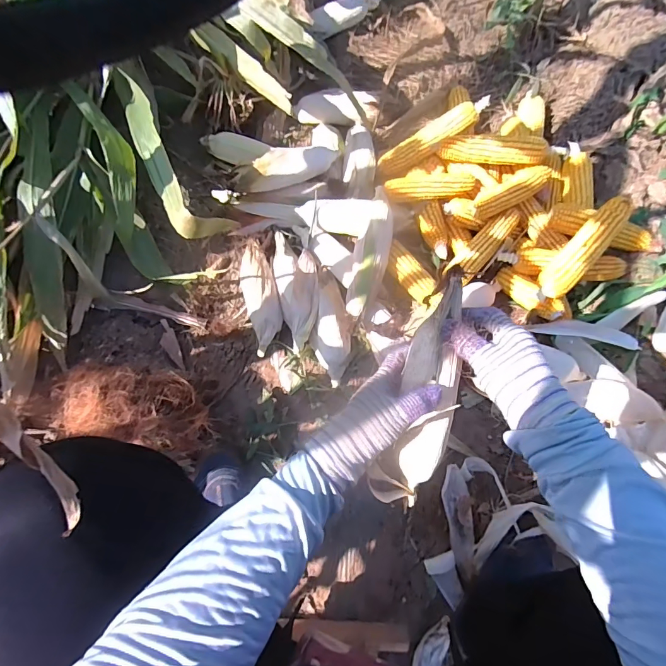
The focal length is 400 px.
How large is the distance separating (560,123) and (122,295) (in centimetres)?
95.2

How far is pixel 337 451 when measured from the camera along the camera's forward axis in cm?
35.0

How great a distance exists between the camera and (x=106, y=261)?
2.452 feet

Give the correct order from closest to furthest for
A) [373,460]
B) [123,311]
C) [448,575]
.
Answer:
[373,460] → [448,575] → [123,311]

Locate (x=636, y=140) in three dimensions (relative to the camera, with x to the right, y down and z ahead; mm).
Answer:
(577, -366, 757)

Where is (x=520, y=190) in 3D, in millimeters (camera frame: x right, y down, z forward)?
(329, -249, 697)

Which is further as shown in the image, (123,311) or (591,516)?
(123,311)

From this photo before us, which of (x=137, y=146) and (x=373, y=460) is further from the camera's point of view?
(x=137, y=146)

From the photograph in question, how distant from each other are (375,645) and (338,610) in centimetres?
6.9

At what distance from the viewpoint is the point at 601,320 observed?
2.250 feet

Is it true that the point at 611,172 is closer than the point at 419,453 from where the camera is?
No

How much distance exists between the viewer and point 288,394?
0.735 meters

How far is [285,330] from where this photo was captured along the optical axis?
2.465ft

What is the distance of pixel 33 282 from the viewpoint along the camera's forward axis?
674 mm

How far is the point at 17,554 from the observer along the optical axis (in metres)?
0.275

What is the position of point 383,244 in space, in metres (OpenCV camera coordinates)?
(0.092, -0.160, 0.719)

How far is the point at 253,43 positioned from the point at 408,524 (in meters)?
0.886

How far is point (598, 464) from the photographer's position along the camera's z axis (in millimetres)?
272

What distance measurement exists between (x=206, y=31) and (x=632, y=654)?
982mm

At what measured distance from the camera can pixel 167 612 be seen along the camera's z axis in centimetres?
27.8

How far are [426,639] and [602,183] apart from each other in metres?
0.842

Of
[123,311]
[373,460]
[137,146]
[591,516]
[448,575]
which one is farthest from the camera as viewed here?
[123,311]

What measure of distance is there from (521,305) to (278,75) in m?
0.665
